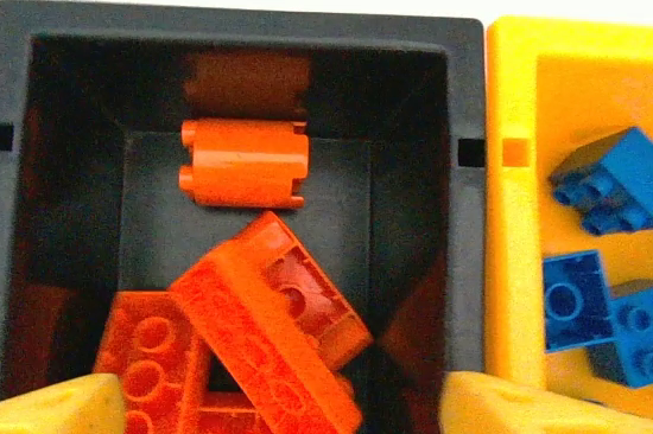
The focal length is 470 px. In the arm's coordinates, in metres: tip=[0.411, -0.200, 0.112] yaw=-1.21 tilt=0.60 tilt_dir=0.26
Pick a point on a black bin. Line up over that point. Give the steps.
Black bin: at (226, 25)
Spot straight below the gripper: (271, 364)
Error right in the image ≈ -0.012 m
Error up in the image ≈ 0.086 m
Image right, in the arm's axes = (cos(yaw), sin(yaw)) = (cos(-1.21), sin(-1.21)) = (0.353, -0.936)
Image up, in the arm's axes = (-sin(yaw), cos(yaw)) = (0.936, 0.353)
Move = error right * image right + error up * image up = -0.012 * (0.353, -0.936) + 0.086 * (0.936, 0.353) = (0.076, 0.042) m
Goal = tip + move = (0.411, -0.200) + (0.076, 0.042) = (0.487, -0.158) m
Distance to move = sqrt(0.076^2 + 0.042^2) = 0.087 m
Lined up before moving (within 0.02 m)? 0.087 >= 0.02, so no
